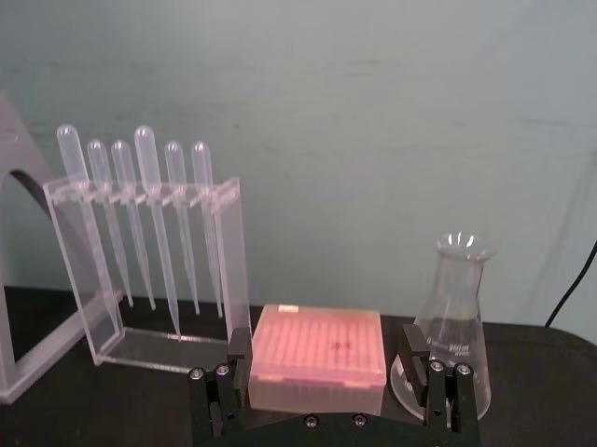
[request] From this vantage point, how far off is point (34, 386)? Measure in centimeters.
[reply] Approx. 34.6 cm.
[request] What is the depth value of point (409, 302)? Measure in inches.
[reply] Approx. 30.8 in.
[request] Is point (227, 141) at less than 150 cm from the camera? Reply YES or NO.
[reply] YES.
